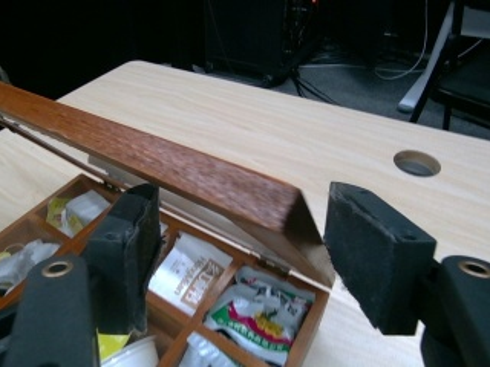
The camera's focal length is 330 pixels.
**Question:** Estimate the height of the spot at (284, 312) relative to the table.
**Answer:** Its height is 4.4 centimeters.

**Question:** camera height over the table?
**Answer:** The camera is at 26.4 centimeters.

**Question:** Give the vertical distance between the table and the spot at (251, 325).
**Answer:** It's 5.0 centimeters up.

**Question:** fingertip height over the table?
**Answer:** The drop is 18.2 centimeters.

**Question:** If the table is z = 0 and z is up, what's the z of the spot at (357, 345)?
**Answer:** It's 0.0 centimeters up.

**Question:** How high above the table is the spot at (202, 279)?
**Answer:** Its height is 4.1 centimeters.

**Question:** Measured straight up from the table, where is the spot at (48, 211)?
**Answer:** Its height is 4.5 centimeters.

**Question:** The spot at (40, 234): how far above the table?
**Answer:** Its height is 4.4 centimeters.

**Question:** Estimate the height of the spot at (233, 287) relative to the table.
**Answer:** Its height is 4.8 centimeters.

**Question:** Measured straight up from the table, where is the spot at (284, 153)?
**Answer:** Its height is 0.0 centimeters.

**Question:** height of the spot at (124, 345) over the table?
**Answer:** It's 4.7 centimeters up.

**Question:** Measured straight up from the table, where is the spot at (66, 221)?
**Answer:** It's 3.2 centimeters up.

